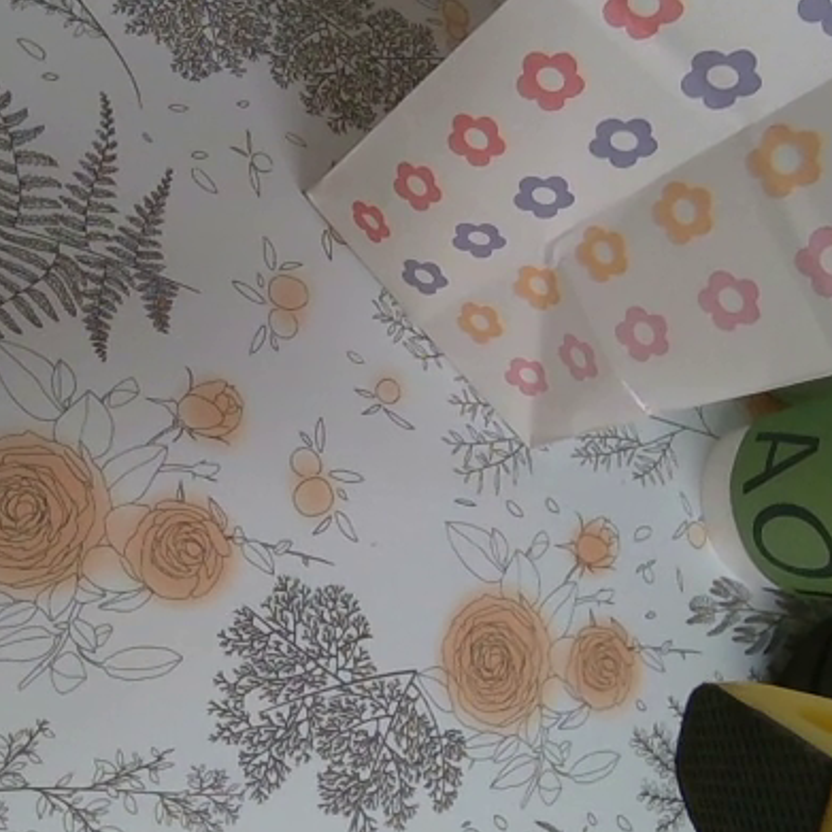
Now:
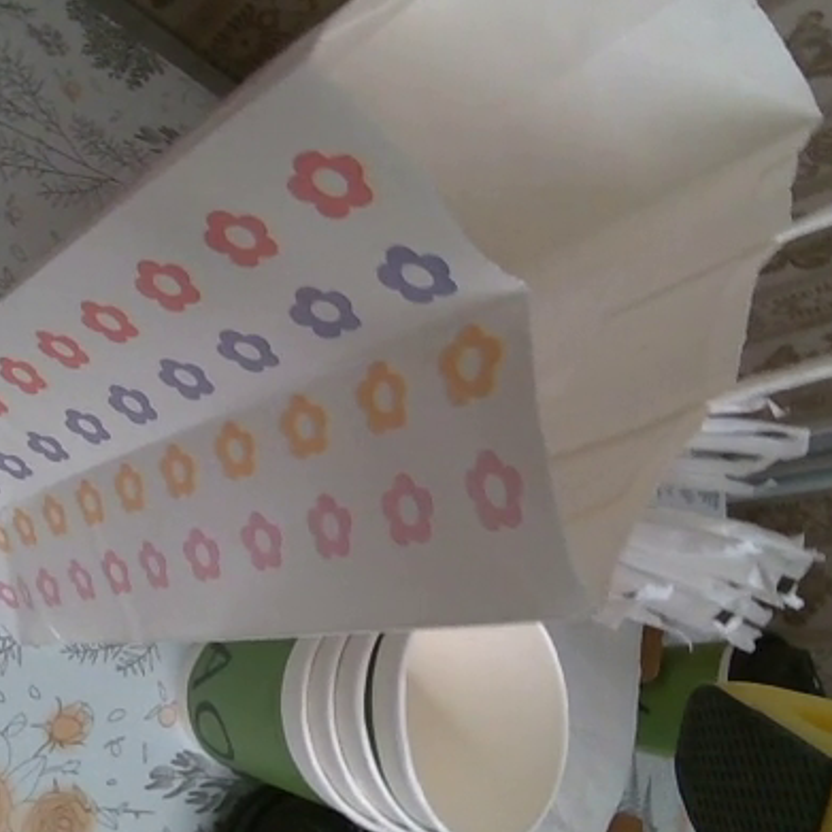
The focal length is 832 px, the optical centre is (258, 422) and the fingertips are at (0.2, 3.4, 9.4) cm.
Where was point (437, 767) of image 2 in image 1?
out of view
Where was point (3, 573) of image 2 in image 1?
[528, 344]
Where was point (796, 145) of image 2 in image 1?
out of view
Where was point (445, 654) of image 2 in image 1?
out of view
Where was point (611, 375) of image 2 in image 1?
out of view
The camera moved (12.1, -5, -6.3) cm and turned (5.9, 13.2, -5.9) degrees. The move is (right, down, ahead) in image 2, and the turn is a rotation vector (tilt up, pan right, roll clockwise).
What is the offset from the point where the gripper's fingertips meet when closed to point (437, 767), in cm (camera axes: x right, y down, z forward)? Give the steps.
Same point in image 1: out of view, so can't triangulate
Estimated depth ≈ 30.8 cm
Right of the camera = (x − centre x) × depth ÷ focal length = (437 − 258) × 30.8 ÷ 832 = 6.6 cm
Down from the camera = (y − centre y) × depth ÷ focal length = (767 − 422) × 30.8 ÷ 832 = 12.8 cm
Offset = (right, down, depth) − fingertips = (6.6, 12.8, 30.8) − (0.2, 3.4, 9.4) = (6.4, 9.4, 21.4) cm
Between the fingers? no
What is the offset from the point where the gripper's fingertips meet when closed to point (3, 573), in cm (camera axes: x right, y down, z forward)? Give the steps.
Same point in image 1: (528, 344)
Lens distortion: small
Corrected for the turn = (528, 344) rotated by (-5.9, -13.2, 5.9) degrees = (329, 449)
Parallax in x = 329 − 3 = 326 px
Pixels from centre = 329 − 258 = 71 px
Depth = (focal length × move right − pixels from centre × move ahead) ÷ parallax = (832 × 12.1 − 71 × (-6.3)) ÷ 326 = (10067.2 − (-447.3)) ÷ 326 = 10514.5 ÷ 326 = 32.3 cm
Right of the camera = (x − centre x) × depth ÷ focal length = (3 − 258) × 32.3 ÷ 832 = -9.9 cm
Down from the camera = (y − centre y) × depth ÷ focal length = (573 − 422) × 32.3 ÷ 832 = 5.9 cm
Offset = (right, down, depth) − fingertips = (-9.9, 5.9, 32.3) − (0.2, 3.4, 9.4) = (-10.1, 2.5, 22.9) cm
Between the fingers? no
